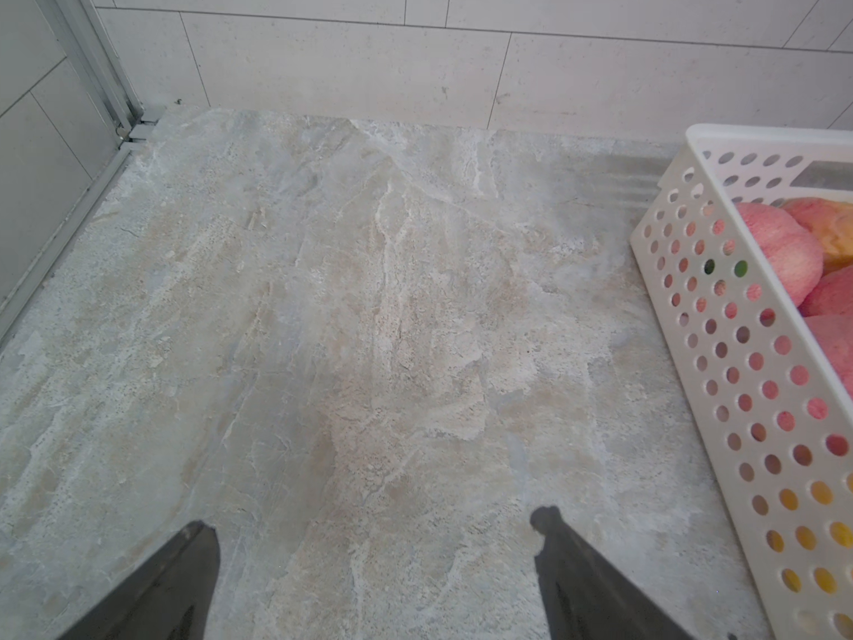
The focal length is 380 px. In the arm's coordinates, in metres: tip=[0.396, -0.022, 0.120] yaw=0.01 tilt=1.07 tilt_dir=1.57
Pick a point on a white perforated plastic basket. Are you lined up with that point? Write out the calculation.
White perforated plastic basket: at (754, 370)
Spot straight below the gripper: (378, 559)
Gap right in the picture ≈ 0.195 m
Gap up in the picture ≈ 0.076 m
Picture right, in the arm's axes = (cos(yaw), sin(yaw)) = (cos(0.01), sin(0.01)) = (1.000, 0.010)
Picture up, in the arm's axes = (-sin(yaw), cos(yaw)) = (-0.010, 1.000)
Move = gap right × picture right + gap up × picture up = 0.195 × (1.000, 0.010) + 0.076 × (-0.010, 1.000) = (0.194, 0.078) m
Goal = tip + move = (0.396, -0.022) + (0.194, 0.078) = (0.590, 0.056) m
Length of the move = √(0.194² + 0.078²) = 0.209 m
Lined up (within 0.02 m)? 0.209 ≥ 0.02, so no
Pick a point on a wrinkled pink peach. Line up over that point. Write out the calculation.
Wrinkled pink peach: at (792, 249)
Spot straight below the gripper: (378, 559)
Gap right in the picture ≈ 0.230 m
Gap up in the picture ≈ 0.135 m
Picture right, in the arm's axes = (cos(yaw), sin(yaw)) = (cos(0.01), sin(0.01)) = (1.000, 0.010)
Picture up, in the arm's axes = (-sin(yaw), cos(yaw)) = (-0.010, 1.000)
Move = gap right × picture right + gap up × picture up = 0.230 × (1.000, 0.010) + 0.135 × (-0.010, 1.000) = (0.229, 0.137) m
Goal = tip + move = (0.396, -0.022) + (0.229, 0.137) = (0.625, 0.115) m
Length of the move = √(0.229² + 0.137²) = 0.267 m
Lined up to begin with (within 0.02 m)? 0.267 ≥ 0.02, so no
